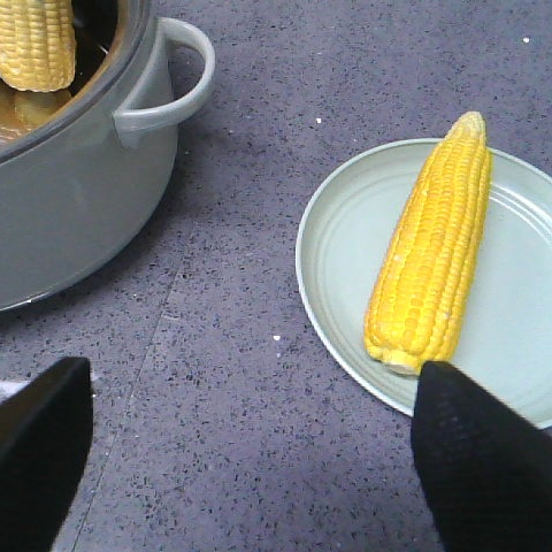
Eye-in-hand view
range to the cream plate from gripper tips ... 27.9 cm.
